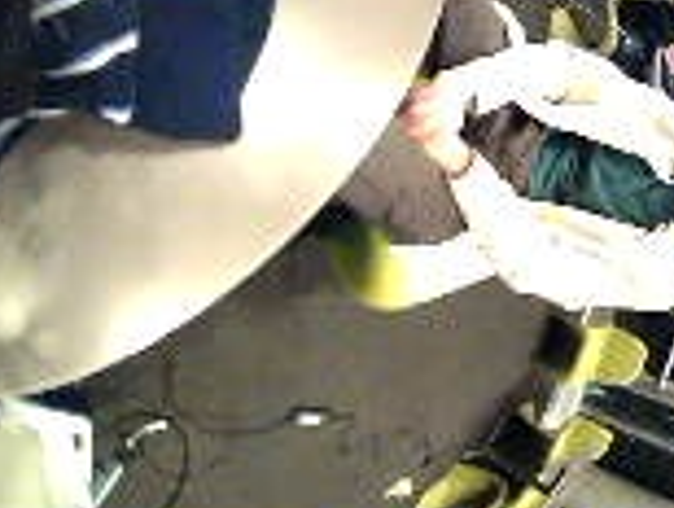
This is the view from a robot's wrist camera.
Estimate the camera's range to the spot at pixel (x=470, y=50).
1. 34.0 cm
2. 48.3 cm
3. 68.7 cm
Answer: 2.
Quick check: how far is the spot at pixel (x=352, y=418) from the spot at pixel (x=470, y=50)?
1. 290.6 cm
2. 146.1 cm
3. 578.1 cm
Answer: 2.
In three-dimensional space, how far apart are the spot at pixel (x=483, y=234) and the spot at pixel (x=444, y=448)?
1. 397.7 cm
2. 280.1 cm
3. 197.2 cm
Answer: 3.
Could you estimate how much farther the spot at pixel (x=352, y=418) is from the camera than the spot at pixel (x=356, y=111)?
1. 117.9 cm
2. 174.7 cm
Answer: 1.
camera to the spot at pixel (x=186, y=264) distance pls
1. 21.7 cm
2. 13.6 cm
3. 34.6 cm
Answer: 1.
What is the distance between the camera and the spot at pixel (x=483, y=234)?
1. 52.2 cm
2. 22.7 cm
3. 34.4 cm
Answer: 1.
